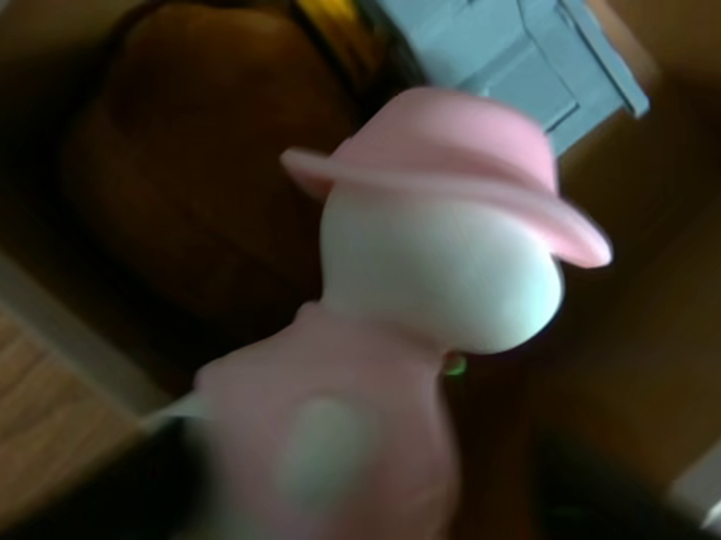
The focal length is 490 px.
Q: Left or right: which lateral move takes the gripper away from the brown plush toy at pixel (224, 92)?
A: Right.
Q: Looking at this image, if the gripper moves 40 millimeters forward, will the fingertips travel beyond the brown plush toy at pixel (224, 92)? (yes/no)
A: No.
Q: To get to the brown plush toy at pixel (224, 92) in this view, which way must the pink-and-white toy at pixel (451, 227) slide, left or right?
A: Left.
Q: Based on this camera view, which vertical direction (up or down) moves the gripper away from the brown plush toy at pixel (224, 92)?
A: Down.
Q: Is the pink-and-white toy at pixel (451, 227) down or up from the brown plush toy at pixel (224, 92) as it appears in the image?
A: Down.
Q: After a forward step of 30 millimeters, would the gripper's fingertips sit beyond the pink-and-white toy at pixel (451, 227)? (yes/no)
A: Yes.
